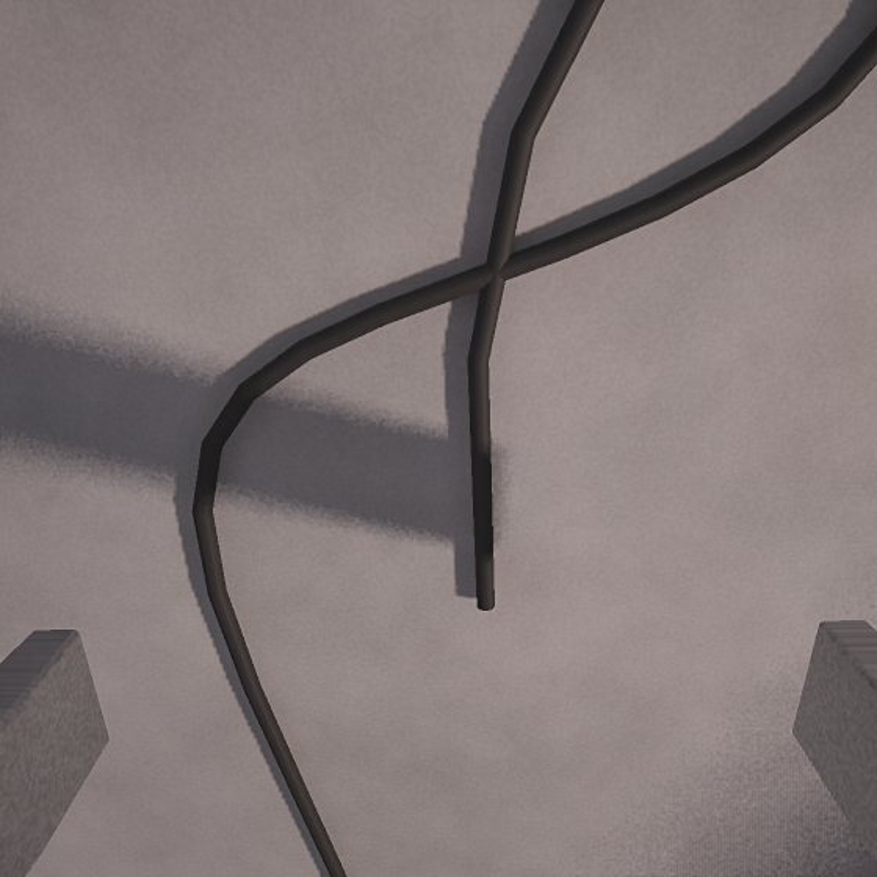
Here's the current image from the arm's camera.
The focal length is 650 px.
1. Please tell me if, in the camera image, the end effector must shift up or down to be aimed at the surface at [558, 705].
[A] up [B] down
[B]
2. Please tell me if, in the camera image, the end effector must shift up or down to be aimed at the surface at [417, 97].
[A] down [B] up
[B]
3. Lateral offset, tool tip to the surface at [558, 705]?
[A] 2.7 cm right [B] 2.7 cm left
[A]
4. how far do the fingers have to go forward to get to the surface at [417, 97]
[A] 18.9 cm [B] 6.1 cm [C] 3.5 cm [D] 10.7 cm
[C]
